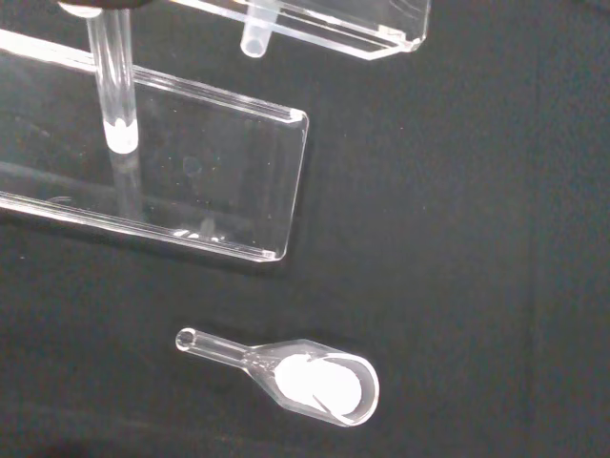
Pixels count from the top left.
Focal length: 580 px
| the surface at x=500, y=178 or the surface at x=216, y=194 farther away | the surface at x=500, y=178 |
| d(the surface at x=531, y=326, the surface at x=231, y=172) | 20.2 centimetres |
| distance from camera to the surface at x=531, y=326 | 35.4 centimetres |
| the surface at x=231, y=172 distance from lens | 33.4 centimetres |
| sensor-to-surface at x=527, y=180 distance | 38.6 centimetres |
